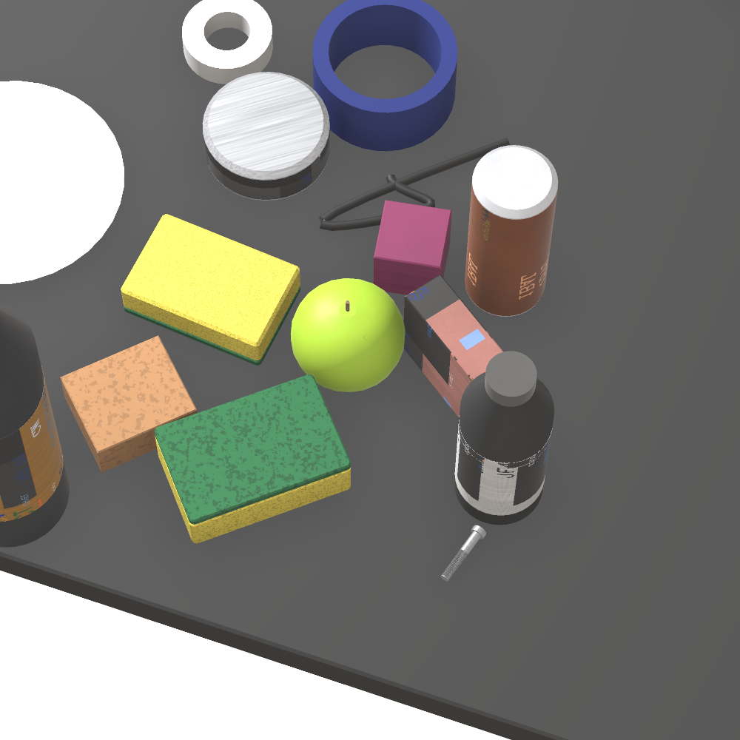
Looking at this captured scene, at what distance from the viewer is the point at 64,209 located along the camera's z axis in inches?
68.33

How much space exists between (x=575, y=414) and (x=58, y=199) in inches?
14.79

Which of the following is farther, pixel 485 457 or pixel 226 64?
pixel 226 64

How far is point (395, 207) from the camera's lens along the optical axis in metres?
1.691

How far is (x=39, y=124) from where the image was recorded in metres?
1.762

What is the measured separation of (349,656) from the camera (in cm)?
159.5

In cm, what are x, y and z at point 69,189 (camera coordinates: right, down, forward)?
(-20.1, -12.1, 174.3)

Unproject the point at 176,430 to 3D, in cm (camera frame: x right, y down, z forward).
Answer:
(-12.1, 3.8, 162.5)

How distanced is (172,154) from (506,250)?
26.8 cm

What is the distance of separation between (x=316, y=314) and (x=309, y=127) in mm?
159

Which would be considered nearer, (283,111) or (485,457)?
(485,457)

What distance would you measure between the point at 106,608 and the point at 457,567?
101.5 centimetres

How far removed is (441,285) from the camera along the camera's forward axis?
1634mm

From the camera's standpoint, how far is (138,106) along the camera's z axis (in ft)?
5.833

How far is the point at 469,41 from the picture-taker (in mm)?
1803

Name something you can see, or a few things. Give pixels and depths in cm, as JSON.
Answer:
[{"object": "can", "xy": [510, 229], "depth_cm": 160.0}]

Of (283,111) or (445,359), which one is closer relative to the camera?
(445,359)

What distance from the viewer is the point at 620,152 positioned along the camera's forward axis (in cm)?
176.3
